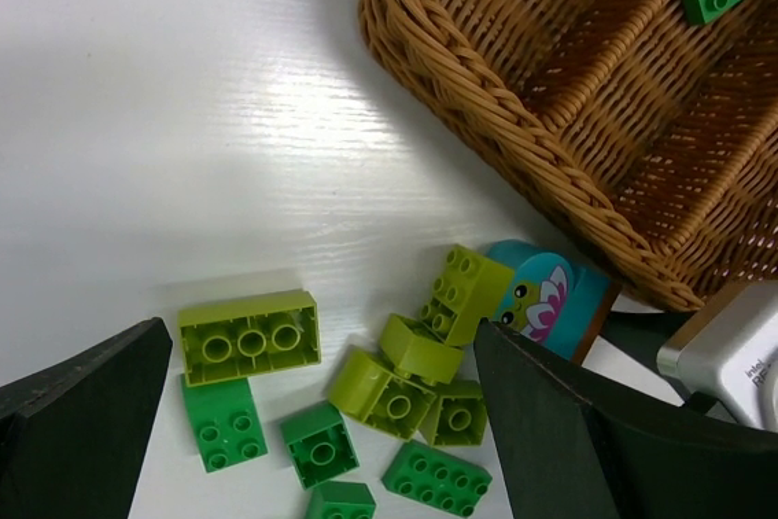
Based on this photo, does the end effector appear right of the green lego at [254, 335]?
yes

Is the wicker tray at [550, 47] beyond a 30 cm straight-line reach from the fingertips of the gripper?
no

Picture-wise, does getting the wicker tray at [550, 47] to the green lego at [254, 335] require moving it down or up?
down

